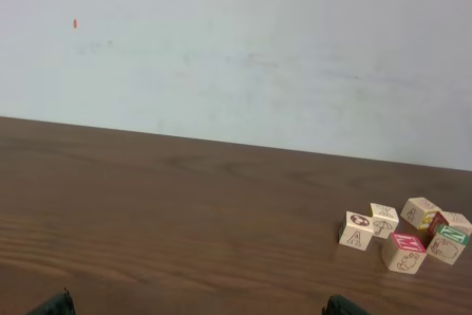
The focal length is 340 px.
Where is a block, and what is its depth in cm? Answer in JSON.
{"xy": [356, 233], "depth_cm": 38.4}
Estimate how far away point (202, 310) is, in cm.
29.8
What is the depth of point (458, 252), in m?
0.38
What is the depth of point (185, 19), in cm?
52.1
